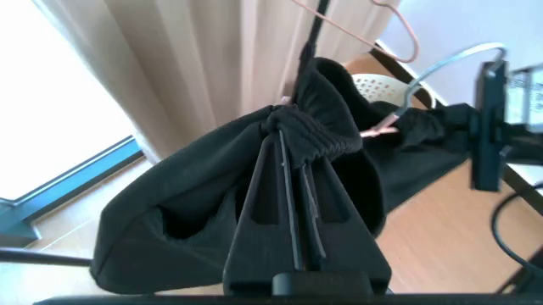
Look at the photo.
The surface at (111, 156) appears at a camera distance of 1.27 m.
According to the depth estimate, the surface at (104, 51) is 0.61 m from the camera.
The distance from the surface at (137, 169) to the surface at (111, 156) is 0.12 m.
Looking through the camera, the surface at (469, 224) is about 1.29 m away.
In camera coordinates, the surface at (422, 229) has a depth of 1.27 m.
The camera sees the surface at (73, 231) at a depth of 1.16 m.
